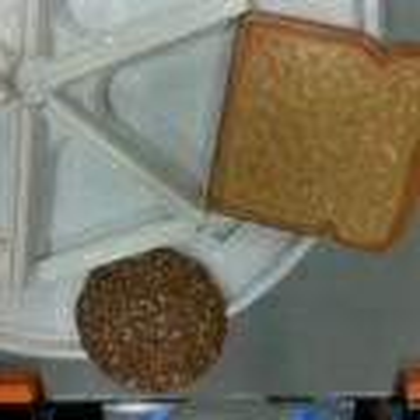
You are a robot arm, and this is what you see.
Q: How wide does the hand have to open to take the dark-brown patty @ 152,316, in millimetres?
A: ~71 mm
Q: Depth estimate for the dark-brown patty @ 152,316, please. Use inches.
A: ~10.0 in
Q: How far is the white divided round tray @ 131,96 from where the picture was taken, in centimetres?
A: ~22.2 cm
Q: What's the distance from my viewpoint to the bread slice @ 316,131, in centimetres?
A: ~20.6 cm
